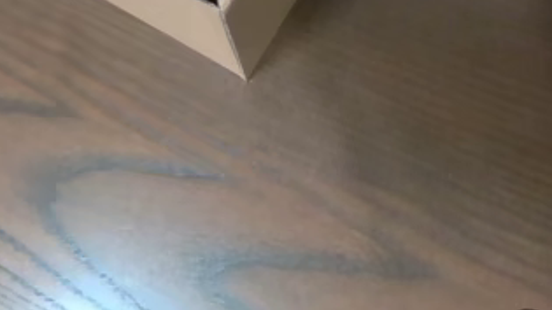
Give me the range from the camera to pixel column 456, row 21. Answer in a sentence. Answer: Pixel column 456, row 21 sits about 11.4 in away.
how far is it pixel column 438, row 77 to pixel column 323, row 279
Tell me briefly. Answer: Straight line: 4.5 in.
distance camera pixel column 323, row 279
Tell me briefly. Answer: 11.0 in, roughly.
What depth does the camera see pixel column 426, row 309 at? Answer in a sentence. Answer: It's 10.9 in away.
